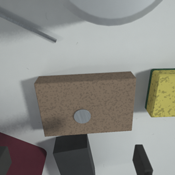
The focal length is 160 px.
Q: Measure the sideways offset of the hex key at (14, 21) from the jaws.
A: I'd say 6.6 cm to the left.
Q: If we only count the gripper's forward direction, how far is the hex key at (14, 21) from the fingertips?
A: Estimated 9.6 cm.
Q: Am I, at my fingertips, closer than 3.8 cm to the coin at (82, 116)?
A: no
